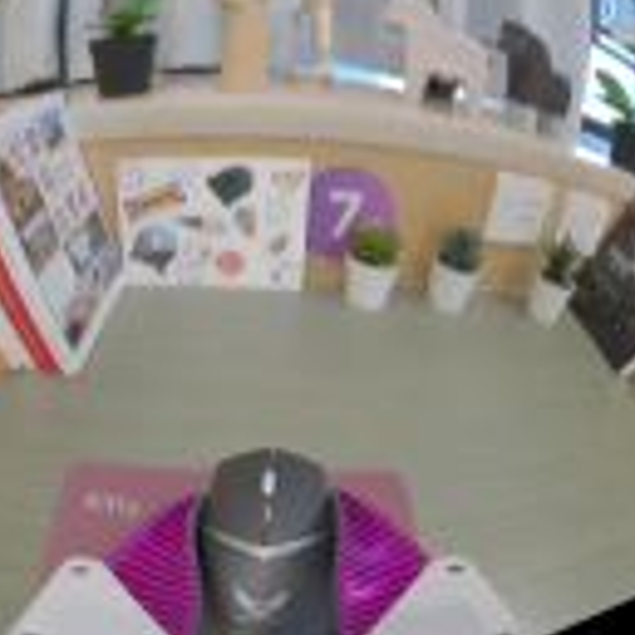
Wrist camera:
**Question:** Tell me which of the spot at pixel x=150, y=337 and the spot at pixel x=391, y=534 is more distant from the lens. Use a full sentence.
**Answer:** Between the spot at pixel x=150, y=337 and the spot at pixel x=391, y=534, the more distant from the lens is the spot at pixel x=150, y=337.

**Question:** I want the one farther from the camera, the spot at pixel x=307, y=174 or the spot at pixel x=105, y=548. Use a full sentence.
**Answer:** Between the spot at pixel x=307, y=174 and the spot at pixel x=105, y=548, the more distant from the lens is the spot at pixel x=307, y=174.

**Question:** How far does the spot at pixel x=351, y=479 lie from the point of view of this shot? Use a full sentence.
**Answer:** In this image, the depth of the spot at pixel x=351, y=479 is roughly 31.5 centimeters.

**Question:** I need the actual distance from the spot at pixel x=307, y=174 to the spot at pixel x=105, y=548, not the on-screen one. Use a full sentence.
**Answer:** Going straight from the spot at pixel x=307, y=174 to the spot at pixel x=105, y=548 covers 40.2 centimeters.

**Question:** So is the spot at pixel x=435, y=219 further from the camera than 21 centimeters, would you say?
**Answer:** yes

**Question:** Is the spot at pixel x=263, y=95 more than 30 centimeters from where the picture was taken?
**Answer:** yes

